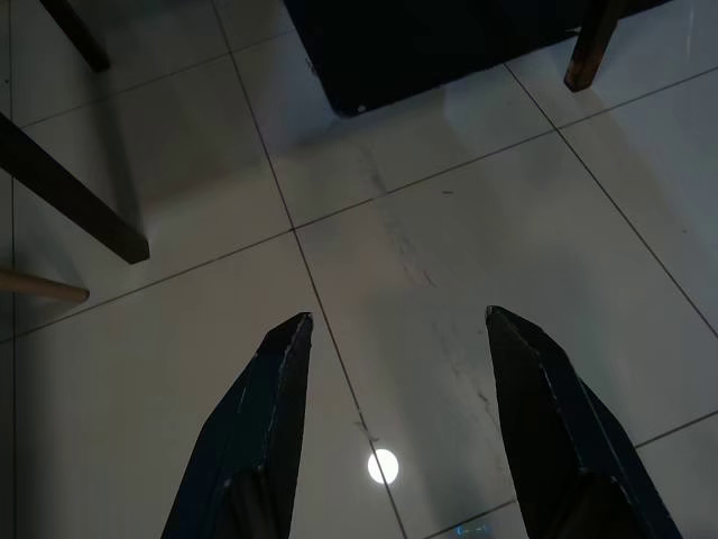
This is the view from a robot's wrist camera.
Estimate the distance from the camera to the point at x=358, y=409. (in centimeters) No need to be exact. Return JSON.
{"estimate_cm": 67}
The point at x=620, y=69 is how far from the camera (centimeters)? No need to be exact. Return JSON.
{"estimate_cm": 90}
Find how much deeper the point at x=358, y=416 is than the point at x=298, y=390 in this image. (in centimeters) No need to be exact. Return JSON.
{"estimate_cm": 57}
